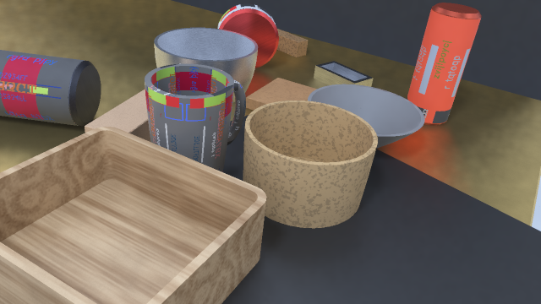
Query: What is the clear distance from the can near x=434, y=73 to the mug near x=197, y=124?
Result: 8.9 in
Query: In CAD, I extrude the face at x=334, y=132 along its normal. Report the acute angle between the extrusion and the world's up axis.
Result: 88°
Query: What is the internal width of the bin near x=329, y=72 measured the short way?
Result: 1.1 in
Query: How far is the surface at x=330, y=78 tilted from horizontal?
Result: 89°
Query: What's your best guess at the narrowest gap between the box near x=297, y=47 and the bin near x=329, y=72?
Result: 2.8 in
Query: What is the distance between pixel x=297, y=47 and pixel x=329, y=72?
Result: 4.1 in
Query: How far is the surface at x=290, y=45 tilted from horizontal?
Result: 89°
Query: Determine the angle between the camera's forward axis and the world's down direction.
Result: 59°
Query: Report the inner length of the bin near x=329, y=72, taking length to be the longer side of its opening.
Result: 2.4 in
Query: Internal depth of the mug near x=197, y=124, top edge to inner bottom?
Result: 3.4 in
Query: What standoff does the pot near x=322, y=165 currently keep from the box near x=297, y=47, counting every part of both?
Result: 11.6 in
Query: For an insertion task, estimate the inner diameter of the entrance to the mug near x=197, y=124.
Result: 2.4 in
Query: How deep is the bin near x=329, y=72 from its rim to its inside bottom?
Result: 0.5 in
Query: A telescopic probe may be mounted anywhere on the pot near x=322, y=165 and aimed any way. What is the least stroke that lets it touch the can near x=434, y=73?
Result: 6.3 in
